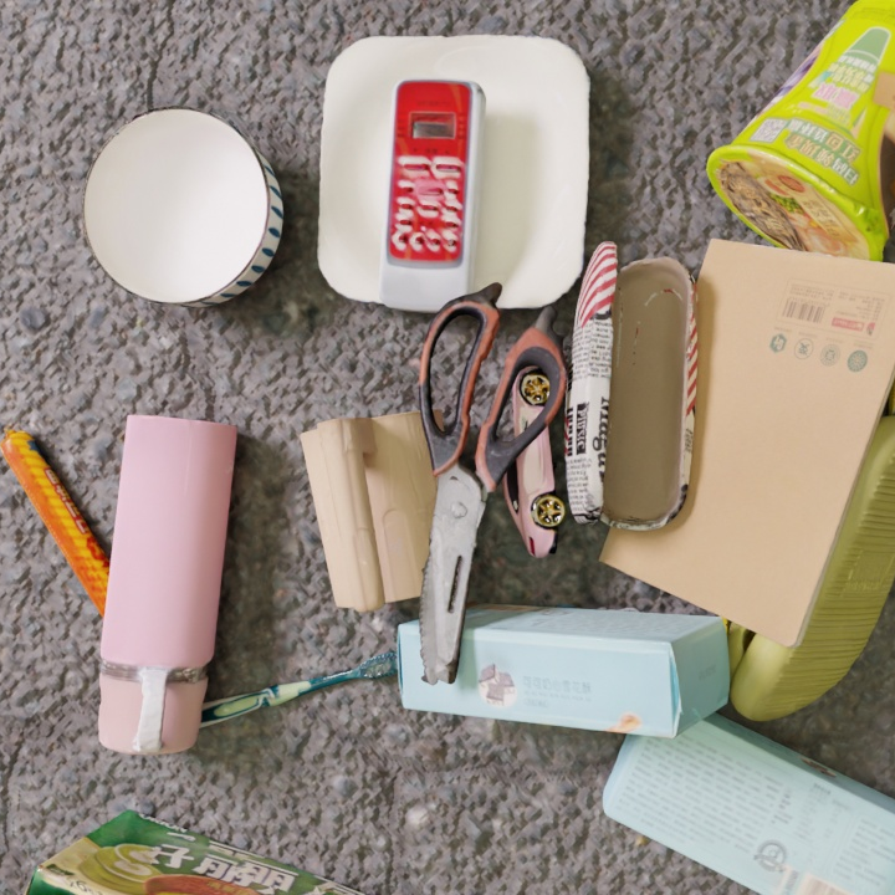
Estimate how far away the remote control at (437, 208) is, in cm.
66.4
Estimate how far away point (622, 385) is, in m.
0.612
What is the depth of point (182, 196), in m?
0.660
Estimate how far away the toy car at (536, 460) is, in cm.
67.5
